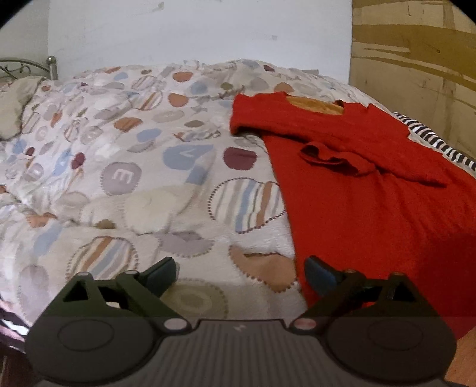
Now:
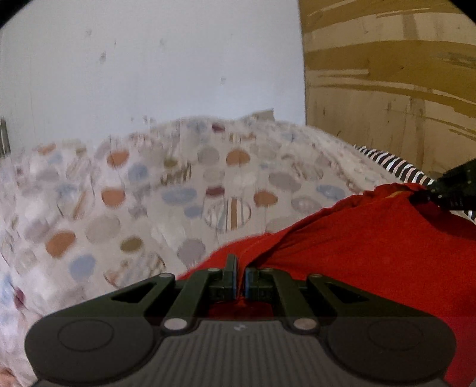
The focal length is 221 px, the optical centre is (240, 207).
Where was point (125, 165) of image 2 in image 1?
[188, 81]
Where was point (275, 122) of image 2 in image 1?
[318, 75]
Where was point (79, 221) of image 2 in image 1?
[146, 111]
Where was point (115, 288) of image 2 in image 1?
[180, 140]
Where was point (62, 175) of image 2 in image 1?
[127, 86]
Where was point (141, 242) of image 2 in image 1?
[202, 123]
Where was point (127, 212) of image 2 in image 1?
[190, 109]
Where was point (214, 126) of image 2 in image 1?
[266, 66]
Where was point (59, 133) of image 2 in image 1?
hidden
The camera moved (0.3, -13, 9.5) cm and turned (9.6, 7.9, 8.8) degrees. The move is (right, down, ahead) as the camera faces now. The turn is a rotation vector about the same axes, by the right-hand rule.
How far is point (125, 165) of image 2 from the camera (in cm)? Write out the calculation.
Same point in image 1: (188, 81)
Lens distortion: too large to triangulate
Estimated depth ≈ 45.0 cm
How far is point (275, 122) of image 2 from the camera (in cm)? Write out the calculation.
Same point in image 1: (318, 75)
Lens distortion: too large to triangulate
Estimated depth ≈ 79.8 cm
